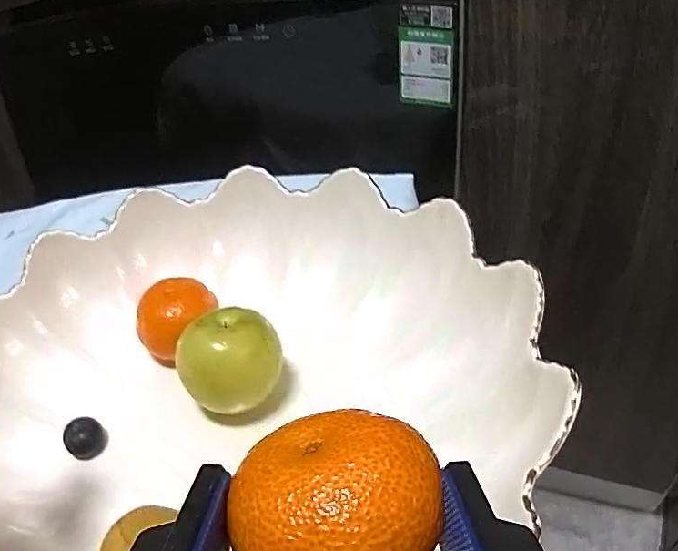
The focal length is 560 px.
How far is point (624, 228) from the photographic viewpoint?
1.411 ft

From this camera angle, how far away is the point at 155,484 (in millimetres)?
224

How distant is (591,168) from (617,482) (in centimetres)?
42.7

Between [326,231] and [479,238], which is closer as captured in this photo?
[326,231]

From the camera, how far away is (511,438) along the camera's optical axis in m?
0.18

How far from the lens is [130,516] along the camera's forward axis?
18.2cm

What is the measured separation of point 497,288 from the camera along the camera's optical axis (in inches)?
9.02

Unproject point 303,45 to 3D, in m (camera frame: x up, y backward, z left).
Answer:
(0.198, -0.452, 0.030)

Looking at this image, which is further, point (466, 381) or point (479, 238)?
point (479, 238)

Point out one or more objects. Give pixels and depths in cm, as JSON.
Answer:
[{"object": "bigger mandarin", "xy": [332, 513], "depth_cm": 9.3}]

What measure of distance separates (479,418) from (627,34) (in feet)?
1.01

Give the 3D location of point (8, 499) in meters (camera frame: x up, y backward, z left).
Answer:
(-0.097, -0.205, 0.149)

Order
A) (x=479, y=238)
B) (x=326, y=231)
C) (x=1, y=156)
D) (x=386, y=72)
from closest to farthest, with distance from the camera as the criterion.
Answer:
(x=326, y=231) < (x=386, y=72) < (x=479, y=238) < (x=1, y=156)

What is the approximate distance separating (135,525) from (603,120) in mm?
406

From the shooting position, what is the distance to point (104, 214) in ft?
1.39

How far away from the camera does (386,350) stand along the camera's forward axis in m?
0.27

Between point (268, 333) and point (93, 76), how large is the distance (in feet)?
1.54

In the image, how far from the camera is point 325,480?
0.10 metres
